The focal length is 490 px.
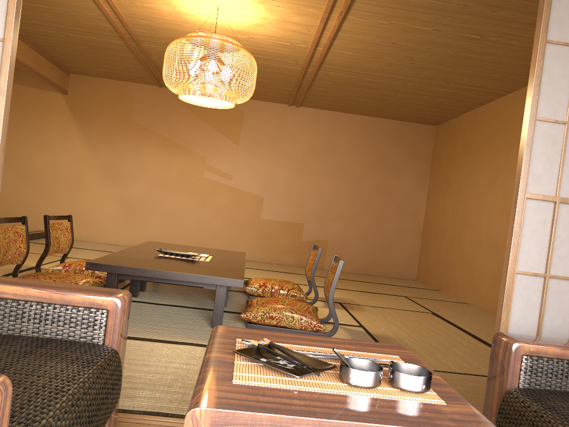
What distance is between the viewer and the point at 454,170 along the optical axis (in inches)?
274

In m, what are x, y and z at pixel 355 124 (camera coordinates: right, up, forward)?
(1.13, 1.56, 7.80)

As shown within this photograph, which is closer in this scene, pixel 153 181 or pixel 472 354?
pixel 472 354

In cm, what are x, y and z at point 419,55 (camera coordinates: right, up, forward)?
(131, 163, 479)

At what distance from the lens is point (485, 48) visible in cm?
441

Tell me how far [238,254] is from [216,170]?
3.15 metres

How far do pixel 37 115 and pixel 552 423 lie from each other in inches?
312

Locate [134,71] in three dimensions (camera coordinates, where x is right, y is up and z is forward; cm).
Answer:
(-208, 211, 683)

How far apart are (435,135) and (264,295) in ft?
15.6

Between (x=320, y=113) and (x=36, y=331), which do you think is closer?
(x=36, y=331)

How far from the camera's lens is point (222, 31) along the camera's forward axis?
4823mm

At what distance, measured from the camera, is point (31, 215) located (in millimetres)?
7480

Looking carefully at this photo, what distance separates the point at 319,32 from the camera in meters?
4.47

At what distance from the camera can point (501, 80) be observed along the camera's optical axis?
5231 millimetres

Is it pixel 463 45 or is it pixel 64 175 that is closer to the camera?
pixel 463 45

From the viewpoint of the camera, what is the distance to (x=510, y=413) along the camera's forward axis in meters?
1.37

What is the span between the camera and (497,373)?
151 cm

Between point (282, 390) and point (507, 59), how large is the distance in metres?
4.65

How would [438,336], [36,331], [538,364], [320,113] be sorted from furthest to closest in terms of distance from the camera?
[320,113] > [438,336] > [538,364] > [36,331]

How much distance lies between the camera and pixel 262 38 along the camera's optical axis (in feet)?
16.0

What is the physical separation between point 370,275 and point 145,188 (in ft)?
12.4

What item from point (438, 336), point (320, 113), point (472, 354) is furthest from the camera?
point (320, 113)

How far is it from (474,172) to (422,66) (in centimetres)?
184
